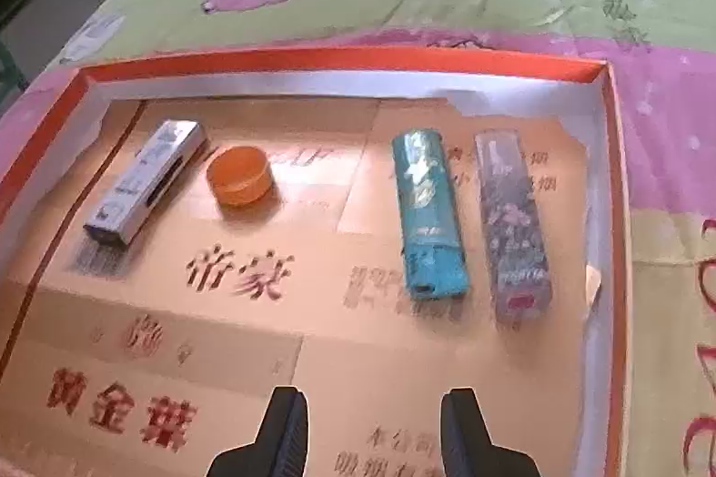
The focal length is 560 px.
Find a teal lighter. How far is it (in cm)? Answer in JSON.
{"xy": [430, 214], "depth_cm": 21.6}
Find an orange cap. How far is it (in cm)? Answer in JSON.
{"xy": [241, 175], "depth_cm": 24.7}
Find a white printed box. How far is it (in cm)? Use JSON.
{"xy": [144, 182], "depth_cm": 25.2}
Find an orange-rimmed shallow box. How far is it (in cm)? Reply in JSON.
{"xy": [612, 218], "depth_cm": 19.6}
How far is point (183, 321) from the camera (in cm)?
22.0
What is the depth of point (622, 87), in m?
0.267
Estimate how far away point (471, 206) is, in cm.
23.3
